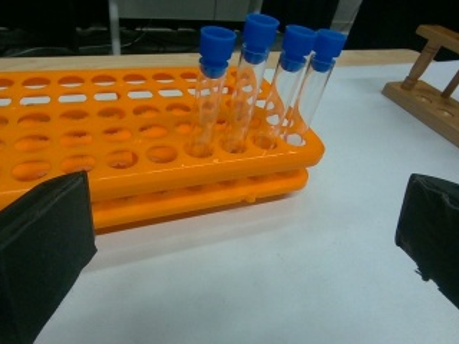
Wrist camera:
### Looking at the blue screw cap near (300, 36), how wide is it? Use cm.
Around 1.5 centimeters, I'd say.

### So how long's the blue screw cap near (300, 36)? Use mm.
23 millimeters.

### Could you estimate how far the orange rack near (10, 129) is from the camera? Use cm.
It's roughly 17.7 centimeters from the lens.

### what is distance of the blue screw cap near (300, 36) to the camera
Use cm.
15.4 centimeters, roughly.

